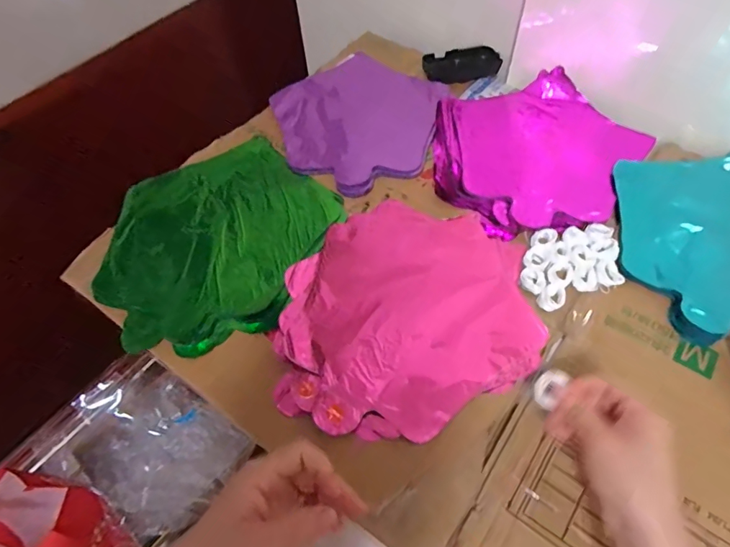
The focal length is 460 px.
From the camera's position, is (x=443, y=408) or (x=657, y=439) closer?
(x=657, y=439)

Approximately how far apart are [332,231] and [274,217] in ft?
0.234

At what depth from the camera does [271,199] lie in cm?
55.4

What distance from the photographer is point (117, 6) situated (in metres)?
0.834

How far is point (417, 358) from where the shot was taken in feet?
1.409

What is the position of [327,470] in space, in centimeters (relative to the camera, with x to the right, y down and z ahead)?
(-2.4, 12.6, 29.7)

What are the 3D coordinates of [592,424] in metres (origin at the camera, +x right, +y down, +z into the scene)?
(0.160, 0.107, 0.328)

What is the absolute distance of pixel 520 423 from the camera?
407 mm

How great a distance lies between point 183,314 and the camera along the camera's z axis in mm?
468

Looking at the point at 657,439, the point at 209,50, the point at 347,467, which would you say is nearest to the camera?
the point at 657,439

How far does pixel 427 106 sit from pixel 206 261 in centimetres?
36.0

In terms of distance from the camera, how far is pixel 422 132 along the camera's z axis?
605mm

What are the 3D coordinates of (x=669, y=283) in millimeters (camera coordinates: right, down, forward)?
(302, 10, 459)

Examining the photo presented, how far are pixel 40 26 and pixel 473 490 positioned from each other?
0.952 meters

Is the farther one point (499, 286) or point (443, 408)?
point (499, 286)

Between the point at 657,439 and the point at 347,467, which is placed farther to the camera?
the point at 347,467

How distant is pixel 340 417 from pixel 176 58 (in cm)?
77.6

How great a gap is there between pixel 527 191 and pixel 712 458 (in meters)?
0.305

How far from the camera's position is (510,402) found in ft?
1.368

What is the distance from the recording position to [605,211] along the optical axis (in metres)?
0.517

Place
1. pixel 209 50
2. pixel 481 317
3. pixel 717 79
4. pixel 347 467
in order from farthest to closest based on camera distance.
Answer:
pixel 209 50 → pixel 717 79 → pixel 481 317 → pixel 347 467

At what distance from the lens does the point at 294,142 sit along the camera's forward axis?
600 millimetres
